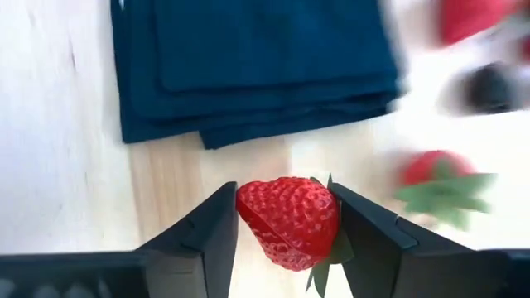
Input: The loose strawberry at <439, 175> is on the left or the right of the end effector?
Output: right
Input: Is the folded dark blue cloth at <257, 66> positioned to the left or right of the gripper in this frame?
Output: left
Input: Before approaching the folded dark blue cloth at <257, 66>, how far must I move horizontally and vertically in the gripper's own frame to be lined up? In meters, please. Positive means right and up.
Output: [-0.013, 0.047]
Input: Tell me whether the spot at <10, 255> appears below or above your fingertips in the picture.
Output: below
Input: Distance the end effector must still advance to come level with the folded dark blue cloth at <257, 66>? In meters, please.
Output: 0.036
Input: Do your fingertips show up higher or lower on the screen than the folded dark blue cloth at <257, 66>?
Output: lower
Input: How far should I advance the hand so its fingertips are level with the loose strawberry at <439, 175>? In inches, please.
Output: 0.9
